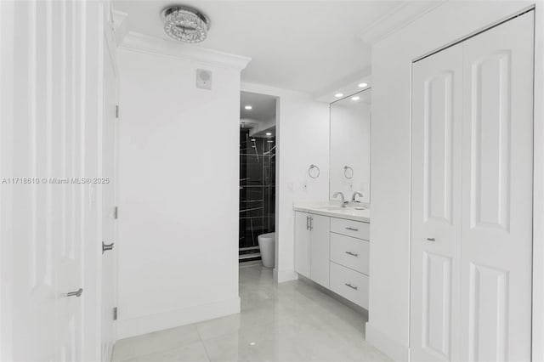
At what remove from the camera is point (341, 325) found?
2.37 metres

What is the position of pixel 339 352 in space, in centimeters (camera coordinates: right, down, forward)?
(51, 128, 197)

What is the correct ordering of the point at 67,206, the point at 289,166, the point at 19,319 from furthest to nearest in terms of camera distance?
the point at 289,166 → the point at 67,206 → the point at 19,319

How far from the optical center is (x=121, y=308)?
7.02ft

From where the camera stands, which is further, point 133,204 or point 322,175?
point 322,175

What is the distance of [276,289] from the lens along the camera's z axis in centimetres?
320

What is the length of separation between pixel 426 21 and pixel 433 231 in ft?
4.43

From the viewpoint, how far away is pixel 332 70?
2881mm

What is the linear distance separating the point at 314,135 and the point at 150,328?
2866mm

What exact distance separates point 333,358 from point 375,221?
1.04 meters

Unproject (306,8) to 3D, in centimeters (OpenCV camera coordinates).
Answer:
(24, -120, 182)

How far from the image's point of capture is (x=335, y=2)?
5.77 ft

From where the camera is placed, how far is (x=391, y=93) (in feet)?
6.35

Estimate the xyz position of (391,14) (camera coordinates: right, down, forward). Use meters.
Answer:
(0.83, -1.16, 1.82)

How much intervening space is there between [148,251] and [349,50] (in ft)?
8.33

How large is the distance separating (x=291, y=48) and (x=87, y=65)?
1715 millimetres

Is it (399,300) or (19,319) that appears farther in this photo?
(399,300)

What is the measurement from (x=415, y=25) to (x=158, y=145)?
2145mm

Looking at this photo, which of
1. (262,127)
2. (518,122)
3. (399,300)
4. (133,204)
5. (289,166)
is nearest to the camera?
(518,122)

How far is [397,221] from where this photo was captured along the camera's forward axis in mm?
1883

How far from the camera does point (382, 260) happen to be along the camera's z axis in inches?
78.9

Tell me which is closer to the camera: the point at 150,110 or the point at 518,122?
the point at 518,122

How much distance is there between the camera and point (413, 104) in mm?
1783
